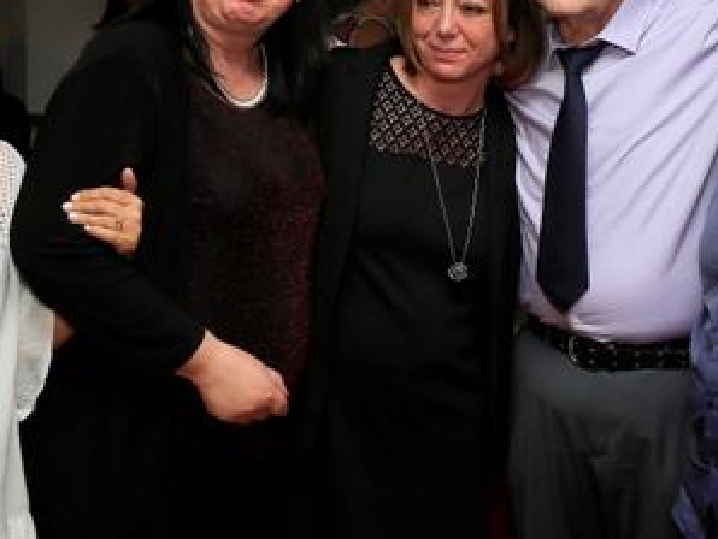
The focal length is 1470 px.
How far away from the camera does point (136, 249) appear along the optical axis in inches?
83.1

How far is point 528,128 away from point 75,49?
18.3 feet

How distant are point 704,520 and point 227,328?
0.80 metres

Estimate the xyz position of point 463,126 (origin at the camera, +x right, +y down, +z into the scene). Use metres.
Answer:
(0.18, -0.24, 2.45)

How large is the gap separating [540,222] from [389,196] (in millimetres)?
257

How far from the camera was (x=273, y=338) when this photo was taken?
7.53 ft

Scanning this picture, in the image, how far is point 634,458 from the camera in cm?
237

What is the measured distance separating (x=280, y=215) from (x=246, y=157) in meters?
0.10

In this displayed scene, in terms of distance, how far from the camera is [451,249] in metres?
2.39

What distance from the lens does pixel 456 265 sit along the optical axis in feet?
7.85

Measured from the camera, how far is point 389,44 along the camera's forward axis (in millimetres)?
2524

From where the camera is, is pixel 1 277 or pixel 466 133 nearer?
pixel 1 277

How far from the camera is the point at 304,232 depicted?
2324 mm

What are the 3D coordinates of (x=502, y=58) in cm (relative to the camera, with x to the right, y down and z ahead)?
(24, -35, 243)

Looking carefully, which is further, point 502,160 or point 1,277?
point 502,160

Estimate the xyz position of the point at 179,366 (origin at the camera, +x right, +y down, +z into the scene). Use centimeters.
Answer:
(-25, 14, 210)

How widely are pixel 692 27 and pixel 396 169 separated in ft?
1.80

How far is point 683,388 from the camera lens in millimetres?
2366

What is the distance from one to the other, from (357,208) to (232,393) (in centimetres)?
40

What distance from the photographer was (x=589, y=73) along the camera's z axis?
2.42 meters
